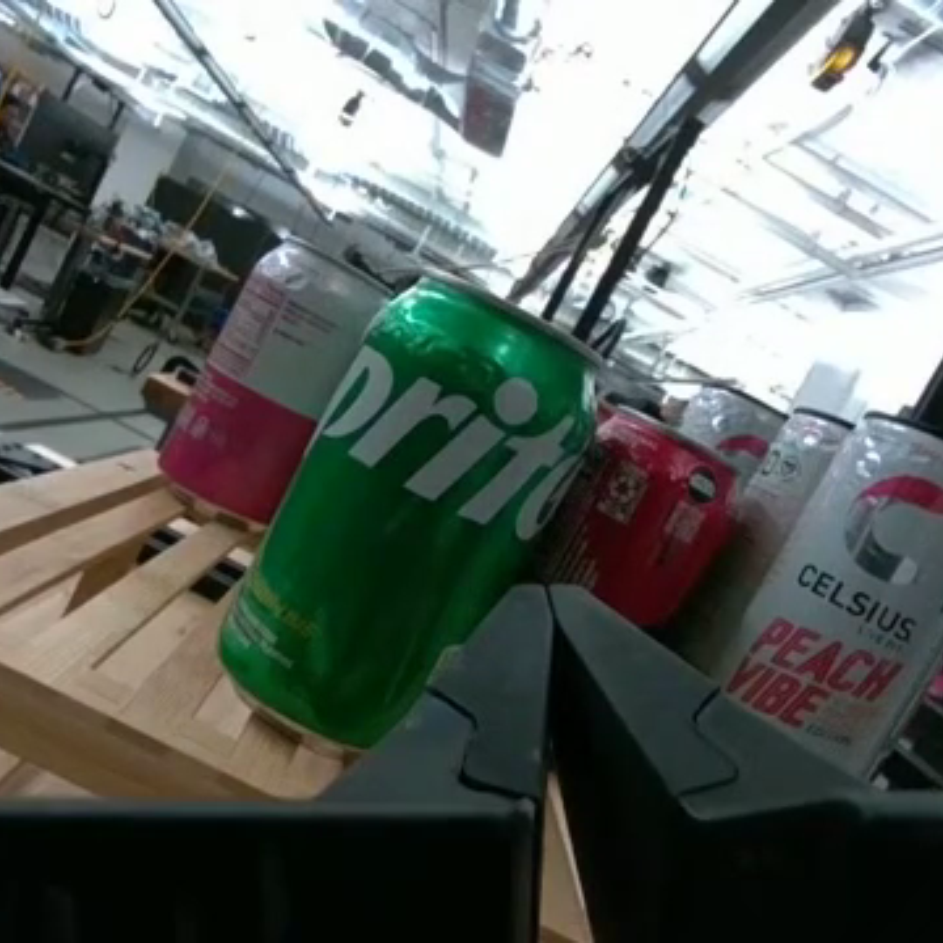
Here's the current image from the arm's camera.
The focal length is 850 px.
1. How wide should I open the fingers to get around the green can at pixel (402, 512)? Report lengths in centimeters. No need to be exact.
6 cm, roughly.
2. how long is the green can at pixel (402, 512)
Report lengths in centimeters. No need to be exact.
Around 12 cm, longest side.
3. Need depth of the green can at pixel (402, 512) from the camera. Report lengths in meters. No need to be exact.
0.21 m or so.
